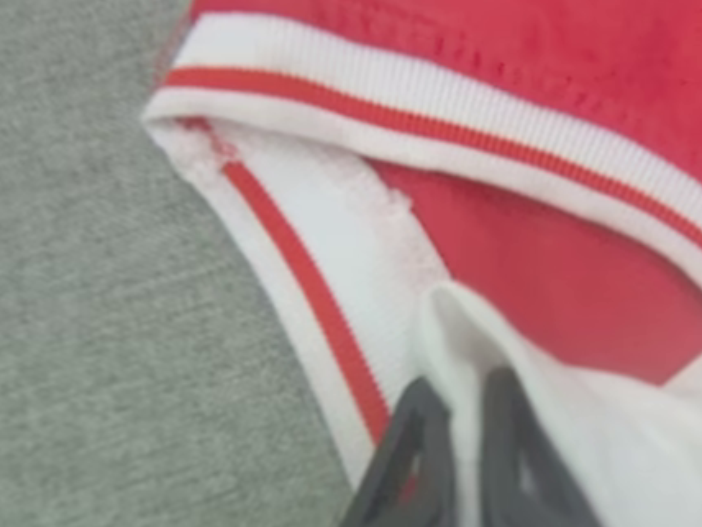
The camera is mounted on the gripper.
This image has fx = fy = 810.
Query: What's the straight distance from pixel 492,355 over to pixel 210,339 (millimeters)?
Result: I get 42 millimeters.
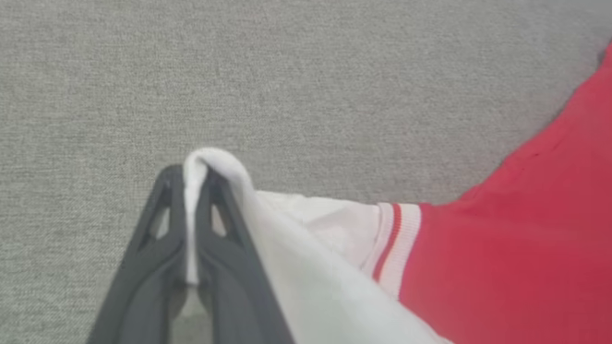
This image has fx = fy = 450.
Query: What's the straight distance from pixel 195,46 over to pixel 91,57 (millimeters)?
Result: I get 57 millimeters.
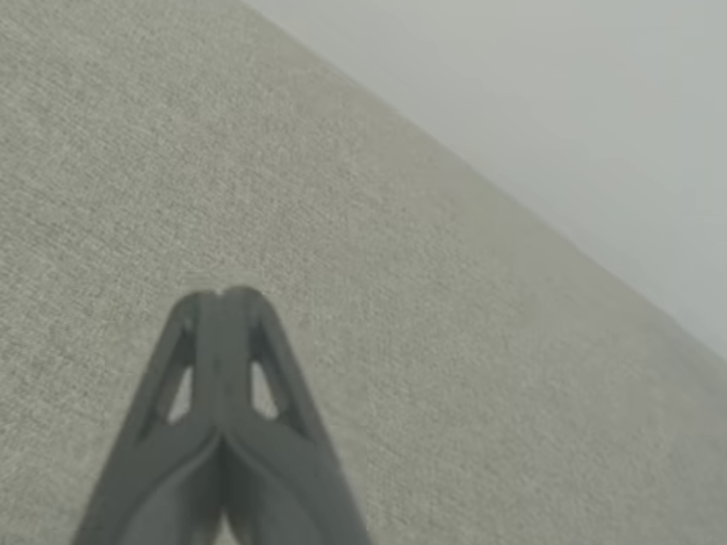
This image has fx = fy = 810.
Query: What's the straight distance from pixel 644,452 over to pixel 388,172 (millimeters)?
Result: I get 179 millimeters.
